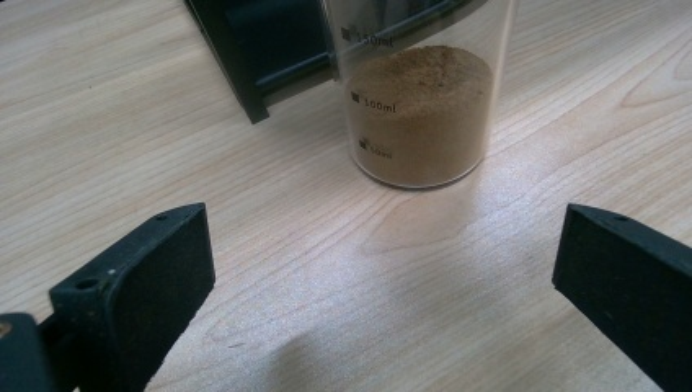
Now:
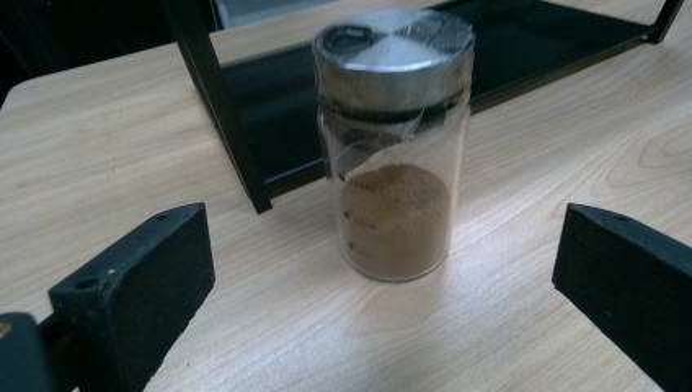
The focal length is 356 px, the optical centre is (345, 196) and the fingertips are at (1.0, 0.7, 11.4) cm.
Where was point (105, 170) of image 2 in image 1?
[81, 88]
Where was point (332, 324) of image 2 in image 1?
[342, 241]
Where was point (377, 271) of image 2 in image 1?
[398, 177]
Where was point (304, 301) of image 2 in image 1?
[308, 216]
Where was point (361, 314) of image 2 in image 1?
[378, 228]
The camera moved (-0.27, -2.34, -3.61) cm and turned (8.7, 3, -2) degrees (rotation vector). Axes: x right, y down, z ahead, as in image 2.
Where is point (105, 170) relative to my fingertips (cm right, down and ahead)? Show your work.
Match in image 1: (81, 88)
Lens distortion: small
Corrected for the turn = (81, 88) rotated by (-8.7, -3, 2) degrees = (64, 132)
Disparity in x = 64 - 105 = -41 px
Pixels from centre = 64 - 345 = -281 px
Depth = (focal length * move right - pixels from centre * move ahead) / disparity = (356 * (-0.27) - (-281) * (-3.61)) / (-41) = (-96.12 - 1014.41) / (-41) = -1110.53 / (-41) = 27.1 cm
Right of the camera: about -18.5 cm
Down from the camera: about -2.0 cm
From the fingertips = (right, down, depth) - fingertips = (-18.5, -2.0, 27.1) - (1.0, 0.7, 11.4) = (-19.5, -2.7, 15.7) cm
Would the fingertips close on that exact spot? no
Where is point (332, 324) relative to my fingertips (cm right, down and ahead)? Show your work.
Match in image 1: (342, 241)
Lens distortion: small
Corrected for the turn = (342, 241) rotated by (-8.7, -3, 2) degrees = (320, 297)
Disparity in y = 297 - 324 = -27 px
Pixels from centre = 297 - 196 = 101 px
Depth = (focal length * move down - pixels from centre * move ahead) / disparity = (356 * (-2.34) - 101 * (-3.61)) / (-27) = (-833.04 - (-364.61)) / (-27) = -468.43 / (-27) = 17.3 cm
Right of the camera = (x - centre x) * depth / focal length = (332 - 345) * 17.3 / 356 = -0.6 cm
Down from the camera = (y - centre y) * depth / focal length = (324 - 196) * 17.3 / 356 = 6.2 cm
From the fingertips = (right, down, depth) - fingertips = (-0.6, 6.2, 17.3) - (1.0, 0.7, 11.4) = (-1.6, 5.5, 5.9) cm
Would the fingertips close on that exact spot? no
